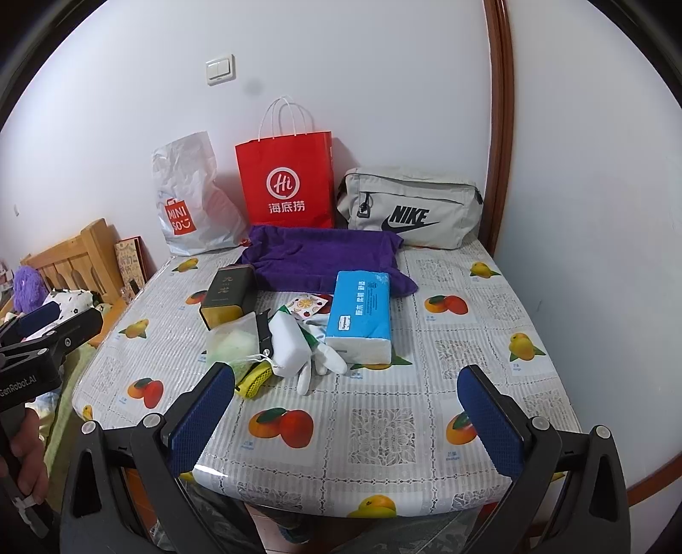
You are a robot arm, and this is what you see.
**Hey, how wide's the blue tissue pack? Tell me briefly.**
Best guess: 8.4 centimeters.

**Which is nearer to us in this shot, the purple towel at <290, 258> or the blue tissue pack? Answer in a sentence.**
That would be the blue tissue pack.

